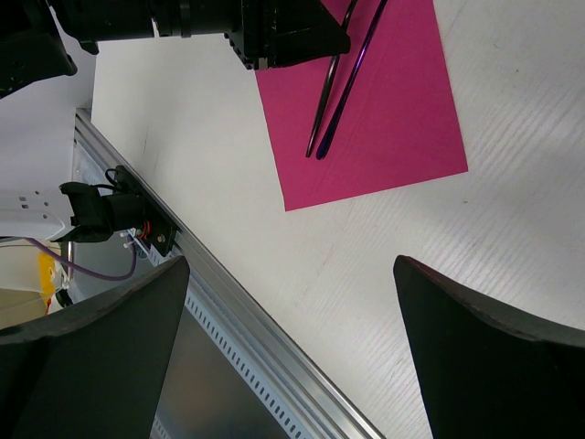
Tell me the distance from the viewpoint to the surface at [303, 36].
27.9 centimetres.
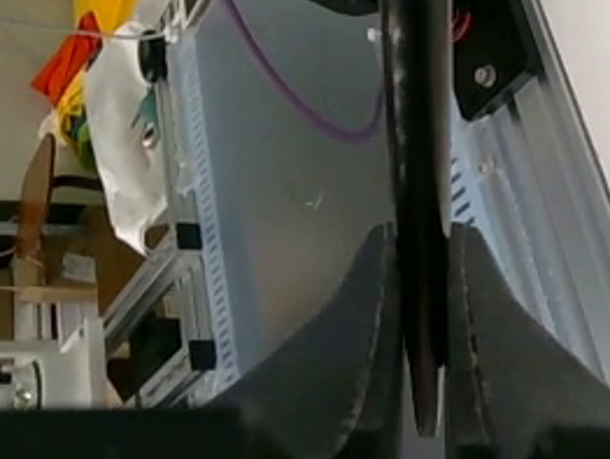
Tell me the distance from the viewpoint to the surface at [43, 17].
296.2 centimetres.
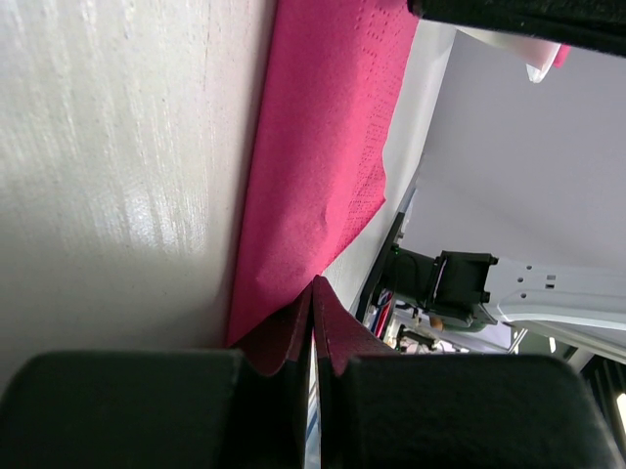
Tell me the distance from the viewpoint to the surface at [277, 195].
9.6 centimetres.
